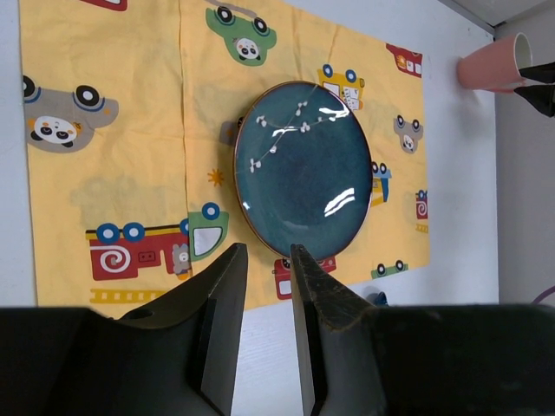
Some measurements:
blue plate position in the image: (x=303, y=173)
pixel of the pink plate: not in the image
